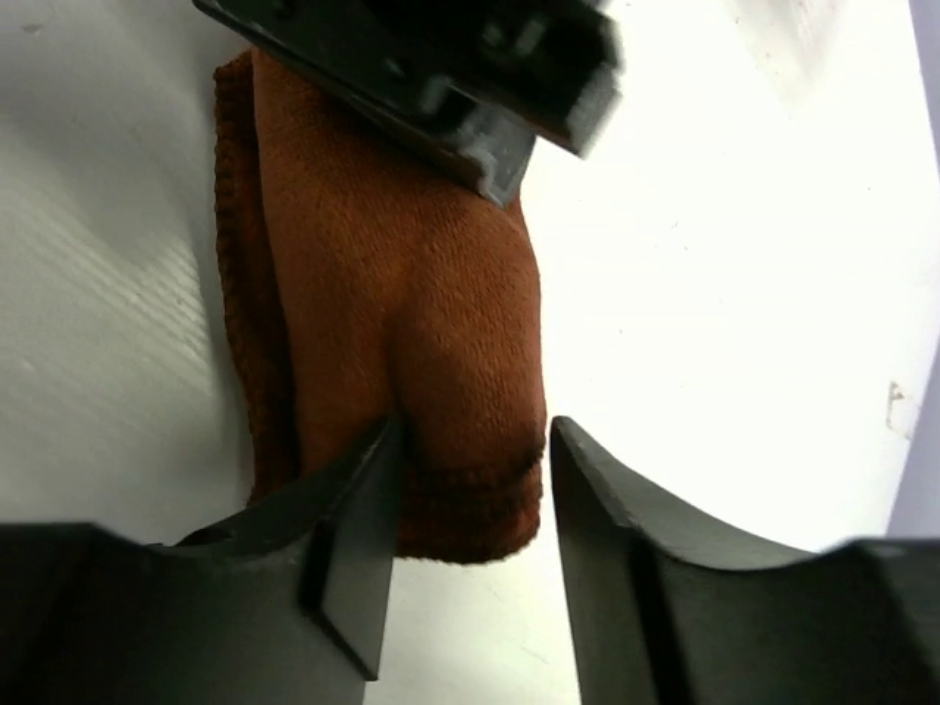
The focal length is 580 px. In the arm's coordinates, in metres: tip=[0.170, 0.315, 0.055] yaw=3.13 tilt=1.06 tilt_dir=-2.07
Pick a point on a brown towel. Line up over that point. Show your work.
Brown towel: at (379, 287)
Going straight down, the gripper lands at: (476, 431)
Error right in the image: about -0.029 m
Error up in the image: about 0.035 m
Image right, in the arm's axes = (cos(yaw), sin(yaw)) = (cos(3.13), sin(3.13)) = (-1.000, 0.012)
Image up, in the arm's axes = (-sin(yaw), cos(yaw)) = (-0.012, -1.000)
Move = error right * image right + error up * image up = -0.029 * (-1.000, 0.012) + 0.035 * (-0.012, -1.000) = (0.029, -0.035) m
Goal = tip + move = (0.170, 0.315) + (0.029, -0.035) = (0.199, 0.280) m
Distance to move = sqrt(0.029^2 + (-0.035)^2) = 0.045 m
Lined up to begin with (within 0.02 m)? 0.045 >= 0.02, so no
